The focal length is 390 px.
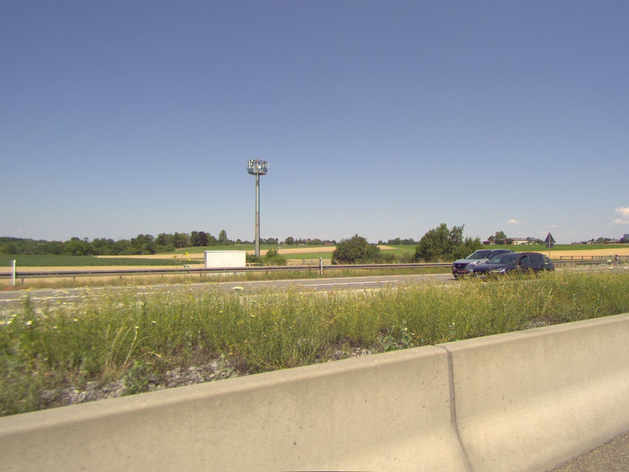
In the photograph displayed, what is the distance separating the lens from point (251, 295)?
3833mm

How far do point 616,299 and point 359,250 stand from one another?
70.2m

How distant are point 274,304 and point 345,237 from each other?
73753mm

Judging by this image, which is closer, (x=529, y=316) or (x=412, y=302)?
(x=412, y=302)

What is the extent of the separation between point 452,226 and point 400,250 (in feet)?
40.6

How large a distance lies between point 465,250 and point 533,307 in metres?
54.2

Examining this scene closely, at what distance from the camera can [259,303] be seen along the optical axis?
12.8ft

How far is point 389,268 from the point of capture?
28.1 m

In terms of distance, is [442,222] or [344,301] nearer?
[344,301]

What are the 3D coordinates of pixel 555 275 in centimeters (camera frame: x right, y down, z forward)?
(377, 60, 592)

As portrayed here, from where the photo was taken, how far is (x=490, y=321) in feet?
12.1

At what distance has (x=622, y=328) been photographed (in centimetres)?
354

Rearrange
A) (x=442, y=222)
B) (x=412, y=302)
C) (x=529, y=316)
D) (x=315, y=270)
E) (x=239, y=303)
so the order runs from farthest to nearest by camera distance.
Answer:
(x=442, y=222) → (x=315, y=270) → (x=529, y=316) → (x=412, y=302) → (x=239, y=303)

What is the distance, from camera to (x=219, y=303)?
3998 mm

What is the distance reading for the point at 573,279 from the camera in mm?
5957

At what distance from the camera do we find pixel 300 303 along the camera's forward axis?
3.96 m

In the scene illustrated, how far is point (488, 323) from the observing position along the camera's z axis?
12.6 ft

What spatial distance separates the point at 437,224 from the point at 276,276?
4511 cm

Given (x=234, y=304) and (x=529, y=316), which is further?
(x=529, y=316)

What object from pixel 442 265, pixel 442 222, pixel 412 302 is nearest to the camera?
pixel 412 302

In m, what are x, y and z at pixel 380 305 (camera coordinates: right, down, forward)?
(0.71, 0.71, 4.12)

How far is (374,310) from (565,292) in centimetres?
364

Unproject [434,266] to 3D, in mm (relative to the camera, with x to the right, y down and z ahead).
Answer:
(9558, 2312, 30552)
